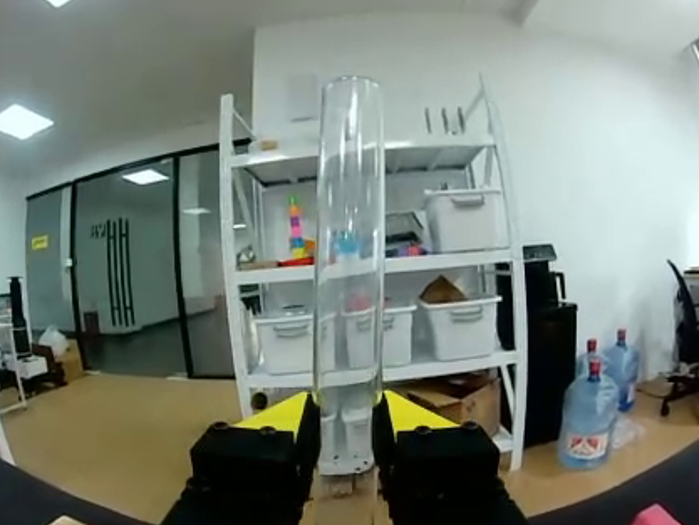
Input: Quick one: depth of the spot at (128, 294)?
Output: Approximately 3.220 m.
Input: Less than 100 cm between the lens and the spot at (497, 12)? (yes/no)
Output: No.
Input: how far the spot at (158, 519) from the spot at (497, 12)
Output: Just about 3.282 m.
